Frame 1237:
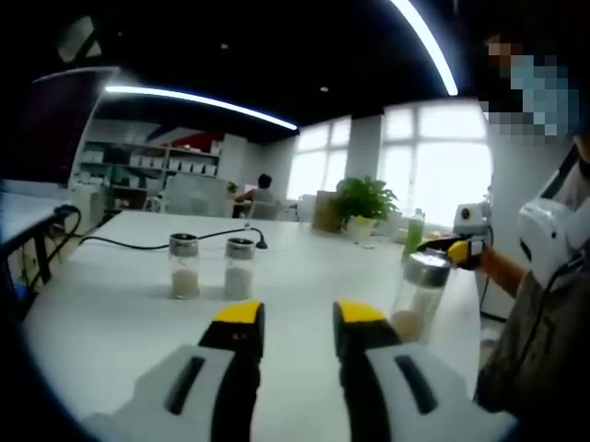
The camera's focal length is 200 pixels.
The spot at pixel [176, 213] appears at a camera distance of 4.2 ft.
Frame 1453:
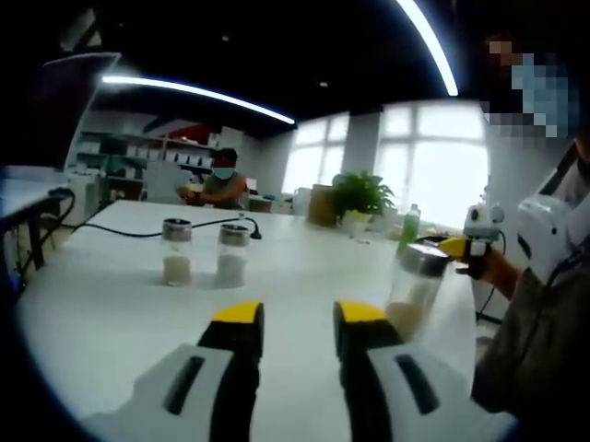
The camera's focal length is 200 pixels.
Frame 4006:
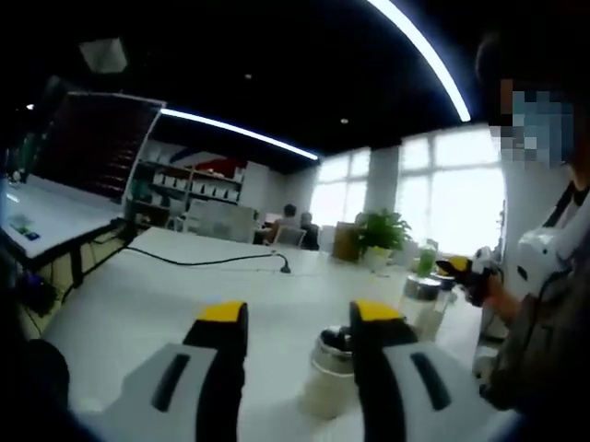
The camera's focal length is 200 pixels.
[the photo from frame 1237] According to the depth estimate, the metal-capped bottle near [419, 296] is 0.5 ft from the camera.
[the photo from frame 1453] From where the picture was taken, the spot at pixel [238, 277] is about 0.9 ft away.
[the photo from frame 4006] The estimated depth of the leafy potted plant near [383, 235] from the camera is 3.4 ft.
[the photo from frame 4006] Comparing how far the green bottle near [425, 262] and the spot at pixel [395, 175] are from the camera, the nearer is the green bottle near [425, 262].
